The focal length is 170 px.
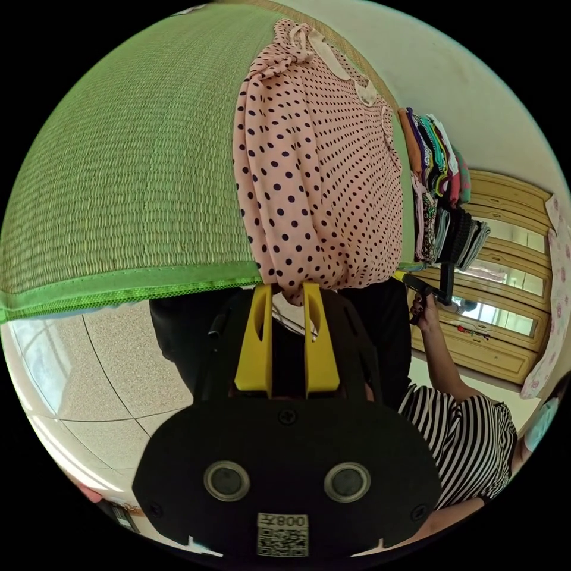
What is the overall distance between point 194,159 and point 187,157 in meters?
0.010

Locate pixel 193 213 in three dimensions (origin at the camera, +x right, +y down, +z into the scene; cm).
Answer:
(-10.4, -8.5, 15.7)

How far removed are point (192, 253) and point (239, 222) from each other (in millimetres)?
69

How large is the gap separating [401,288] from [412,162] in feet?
3.093

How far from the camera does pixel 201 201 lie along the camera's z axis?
0.160 meters

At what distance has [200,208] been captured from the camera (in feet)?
0.528

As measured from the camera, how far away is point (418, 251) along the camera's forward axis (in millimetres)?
964

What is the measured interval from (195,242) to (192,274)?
0.036 metres

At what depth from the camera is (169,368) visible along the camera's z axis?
0.880 metres

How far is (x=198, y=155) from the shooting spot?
142 mm

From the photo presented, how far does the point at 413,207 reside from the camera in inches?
34.74

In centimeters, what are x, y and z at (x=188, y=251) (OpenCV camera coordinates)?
(-10.8, -4.3, 16.1)

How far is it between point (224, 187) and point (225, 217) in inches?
1.60

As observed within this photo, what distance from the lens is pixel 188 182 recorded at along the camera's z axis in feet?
0.475

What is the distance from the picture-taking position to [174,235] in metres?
0.148

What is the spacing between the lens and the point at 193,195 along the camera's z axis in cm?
15.3

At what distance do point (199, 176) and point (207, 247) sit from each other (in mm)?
88

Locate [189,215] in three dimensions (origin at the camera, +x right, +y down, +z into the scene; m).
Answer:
(-0.107, -0.083, 0.155)
